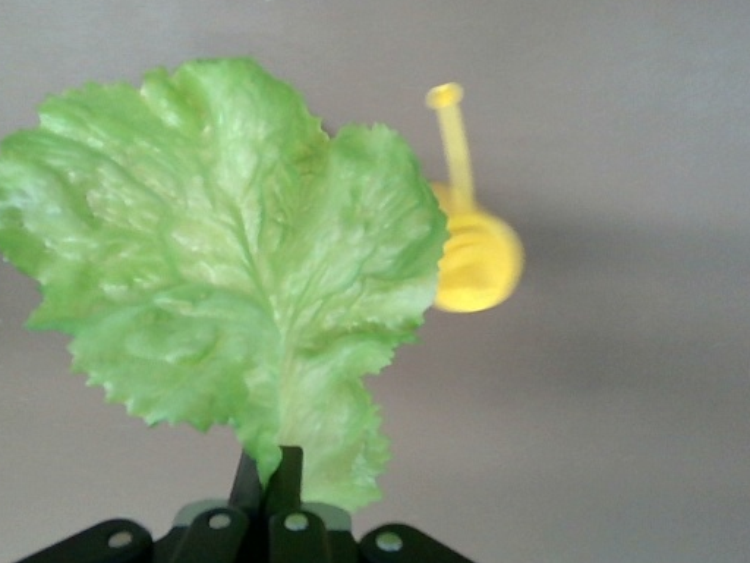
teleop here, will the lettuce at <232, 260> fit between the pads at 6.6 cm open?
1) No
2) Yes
1
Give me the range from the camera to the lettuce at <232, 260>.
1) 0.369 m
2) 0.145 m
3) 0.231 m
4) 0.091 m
2
